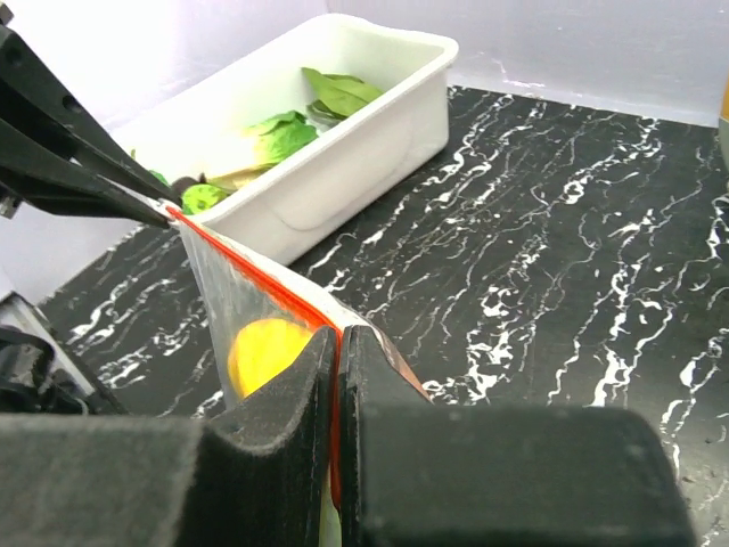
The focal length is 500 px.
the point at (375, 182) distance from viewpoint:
65.0 cm.
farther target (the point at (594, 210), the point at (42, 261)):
The point at (42, 261).
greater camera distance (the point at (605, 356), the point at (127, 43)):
The point at (127, 43).
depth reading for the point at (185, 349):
59.0 cm.
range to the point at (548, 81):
75.8 cm.
